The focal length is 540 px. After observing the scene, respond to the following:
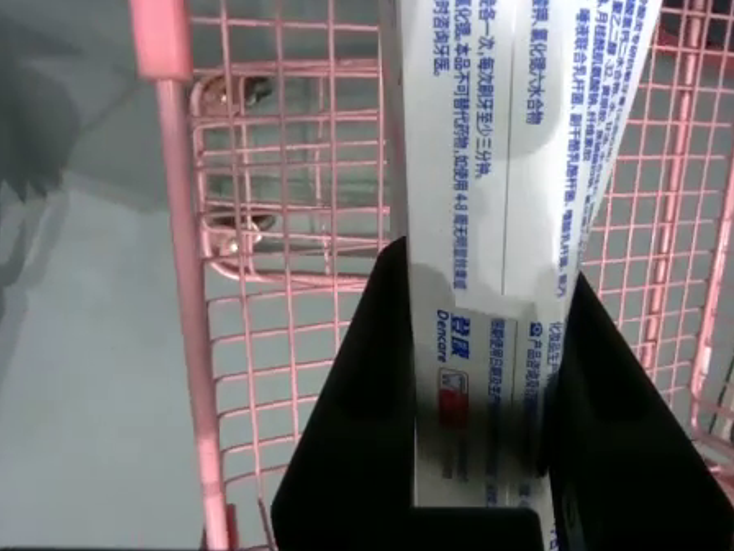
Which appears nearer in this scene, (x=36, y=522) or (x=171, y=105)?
(x=171, y=105)

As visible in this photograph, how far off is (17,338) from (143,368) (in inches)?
6.81

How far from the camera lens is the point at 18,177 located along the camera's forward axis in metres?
0.774

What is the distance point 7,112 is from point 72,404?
0.435 m

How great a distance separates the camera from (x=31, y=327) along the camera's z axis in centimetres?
84.0

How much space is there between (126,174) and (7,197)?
15.3 centimetres

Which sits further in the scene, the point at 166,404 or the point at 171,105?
the point at 166,404

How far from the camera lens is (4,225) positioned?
31.13 inches

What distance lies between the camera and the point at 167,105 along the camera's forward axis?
15.5 cm

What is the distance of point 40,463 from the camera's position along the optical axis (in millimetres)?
915

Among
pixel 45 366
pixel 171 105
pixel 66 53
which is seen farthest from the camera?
pixel 45 366

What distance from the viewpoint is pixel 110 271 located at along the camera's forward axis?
82.9 cm

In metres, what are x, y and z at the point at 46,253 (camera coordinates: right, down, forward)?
(-0.450, -0.030, 0.813)

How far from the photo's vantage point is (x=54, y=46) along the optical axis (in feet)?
2.354

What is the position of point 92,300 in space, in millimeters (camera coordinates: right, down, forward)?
(-401, 39, 839)

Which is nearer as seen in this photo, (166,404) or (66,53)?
(66,53)

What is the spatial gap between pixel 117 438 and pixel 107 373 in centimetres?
12.4

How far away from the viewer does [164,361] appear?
2.908 feet

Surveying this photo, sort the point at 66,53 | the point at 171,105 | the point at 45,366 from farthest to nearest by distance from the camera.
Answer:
the point at 45,366
the point at 66,53
the point at 171,105

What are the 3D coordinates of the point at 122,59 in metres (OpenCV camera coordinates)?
(-0.315, -0.279, 0.735)

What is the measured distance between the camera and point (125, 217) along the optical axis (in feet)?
2.648

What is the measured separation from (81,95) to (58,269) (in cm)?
24.9

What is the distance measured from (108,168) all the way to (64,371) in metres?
0.323
